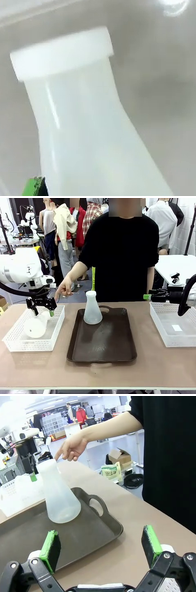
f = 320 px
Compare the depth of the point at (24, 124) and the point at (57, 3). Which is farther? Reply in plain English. The point at (24, 124) is the farther one.
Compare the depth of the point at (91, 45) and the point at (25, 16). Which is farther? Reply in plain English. The point at (25, 16) is the farther one.
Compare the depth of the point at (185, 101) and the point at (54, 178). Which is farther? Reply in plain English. The point at (185, 101) is the farther one.
